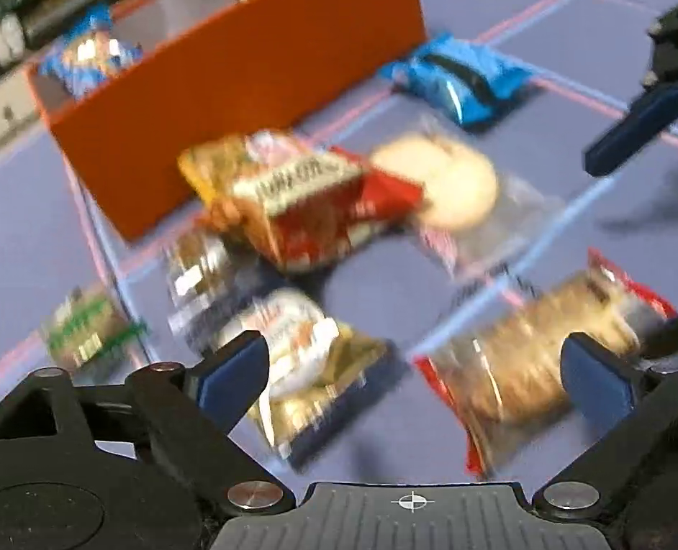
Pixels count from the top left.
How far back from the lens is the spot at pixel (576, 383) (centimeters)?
Approx. 12.2 centimeters.

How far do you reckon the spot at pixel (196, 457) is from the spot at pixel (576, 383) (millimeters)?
Approx. 92 millimeters.

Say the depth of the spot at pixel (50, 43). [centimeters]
Approx. 129.3 centimeters.

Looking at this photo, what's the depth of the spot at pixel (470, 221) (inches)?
Approx. 10.1 inches.

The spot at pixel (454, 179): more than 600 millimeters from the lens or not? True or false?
False.

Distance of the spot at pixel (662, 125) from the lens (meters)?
Approx. 0.179 meters.

